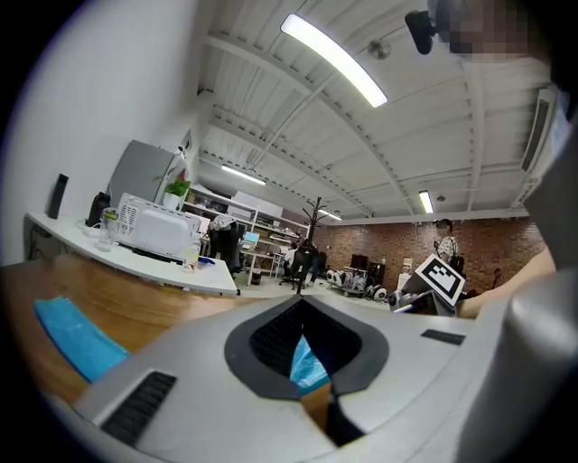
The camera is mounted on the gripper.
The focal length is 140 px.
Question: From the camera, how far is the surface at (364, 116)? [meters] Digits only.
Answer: 1.45

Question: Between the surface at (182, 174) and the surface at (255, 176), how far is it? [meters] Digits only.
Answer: 2.46

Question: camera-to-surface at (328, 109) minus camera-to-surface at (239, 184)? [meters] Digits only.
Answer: -2.34

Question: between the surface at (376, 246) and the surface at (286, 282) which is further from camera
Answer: surface at (376, 246)

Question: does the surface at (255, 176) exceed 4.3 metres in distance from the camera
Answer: no

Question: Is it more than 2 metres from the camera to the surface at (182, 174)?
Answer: no

